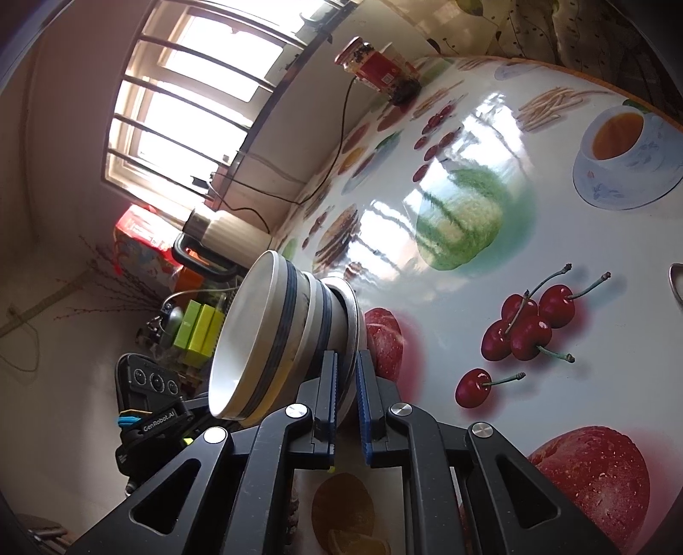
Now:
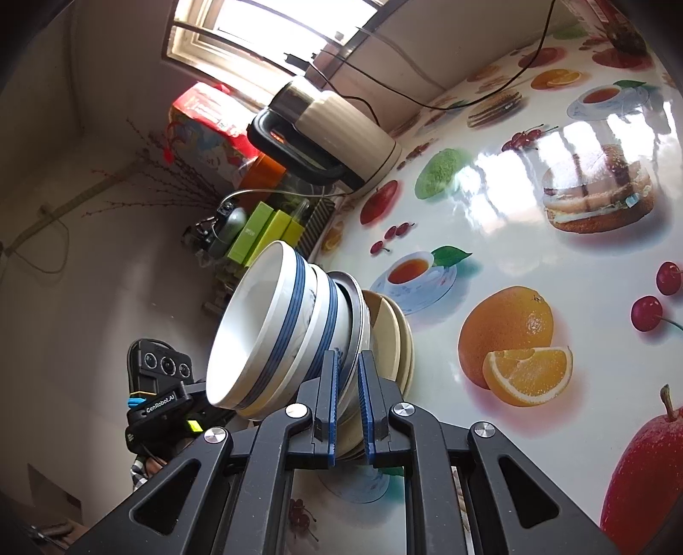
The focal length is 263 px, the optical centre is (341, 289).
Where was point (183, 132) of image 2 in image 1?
[126, 249]
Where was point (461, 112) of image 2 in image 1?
[305, 206]
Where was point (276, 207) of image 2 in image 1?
[203, 302]
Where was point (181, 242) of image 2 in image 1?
[136, 343]
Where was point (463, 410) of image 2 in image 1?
hidden
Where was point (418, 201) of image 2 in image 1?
hidden
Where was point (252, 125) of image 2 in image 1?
[174, 247]
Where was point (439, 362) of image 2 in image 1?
hidden
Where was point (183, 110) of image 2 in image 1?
[124, 231]
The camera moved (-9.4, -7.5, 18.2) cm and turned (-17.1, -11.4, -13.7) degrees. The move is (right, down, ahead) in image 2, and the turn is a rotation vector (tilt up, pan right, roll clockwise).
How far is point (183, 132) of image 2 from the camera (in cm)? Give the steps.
Same point in image 1: (126, 249)
Lens distortion: too large to triangulate
Depth by eye ~ 53.4 cm
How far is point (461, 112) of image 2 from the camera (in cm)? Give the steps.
Same point in image 1: (305, 206)
Lens distortion: too large to triangulate
Depth by eye ~ 30.2 cm
